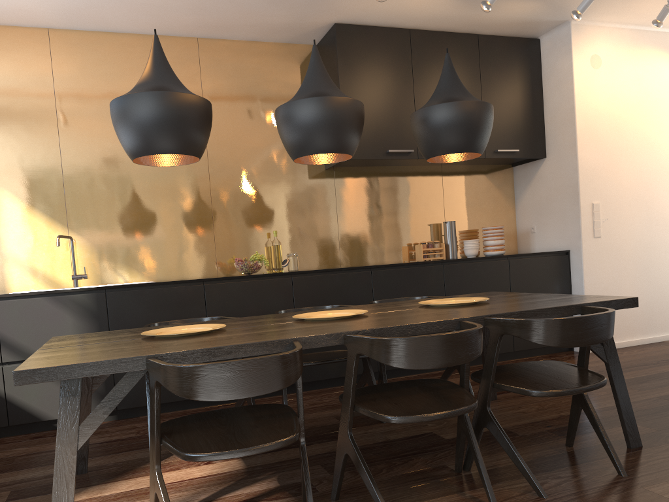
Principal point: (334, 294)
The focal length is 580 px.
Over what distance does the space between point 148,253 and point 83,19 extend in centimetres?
172

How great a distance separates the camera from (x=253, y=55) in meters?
4.74

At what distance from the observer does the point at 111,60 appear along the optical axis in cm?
437

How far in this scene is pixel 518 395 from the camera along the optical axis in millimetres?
3700

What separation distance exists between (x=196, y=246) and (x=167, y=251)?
0.23 m

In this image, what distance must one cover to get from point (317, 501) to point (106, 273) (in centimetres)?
287

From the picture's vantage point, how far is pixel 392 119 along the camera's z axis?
467cm

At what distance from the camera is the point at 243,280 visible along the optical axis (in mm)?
4073

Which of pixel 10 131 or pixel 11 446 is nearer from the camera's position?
pixel 11 446

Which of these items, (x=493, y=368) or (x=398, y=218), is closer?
(x=493, y=368)

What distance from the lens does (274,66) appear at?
480 centimetres

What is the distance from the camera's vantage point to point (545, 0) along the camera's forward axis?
4.38m

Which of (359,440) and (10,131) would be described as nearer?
(359,440)

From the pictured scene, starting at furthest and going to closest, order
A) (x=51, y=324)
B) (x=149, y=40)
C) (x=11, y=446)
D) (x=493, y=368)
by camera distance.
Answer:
(x=149, y=40)
(x=51, y=324)
(x=11, y=446)
(x=493, y=368)

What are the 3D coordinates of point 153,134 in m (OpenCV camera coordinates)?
(-0.70, -0.62, 2.25)

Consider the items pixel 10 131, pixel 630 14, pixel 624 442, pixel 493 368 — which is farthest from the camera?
pixel 630 14

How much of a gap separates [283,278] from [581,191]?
267 centimetres

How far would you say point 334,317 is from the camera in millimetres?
2539

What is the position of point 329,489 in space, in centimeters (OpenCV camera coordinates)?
(-2, 81, 239)

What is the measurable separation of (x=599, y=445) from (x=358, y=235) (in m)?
2.90

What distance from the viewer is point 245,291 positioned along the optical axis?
4.06 meters

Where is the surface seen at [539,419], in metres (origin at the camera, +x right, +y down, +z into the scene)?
(1.12, 0.68, 3.15)

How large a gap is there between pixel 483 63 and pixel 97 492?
4.40 meters
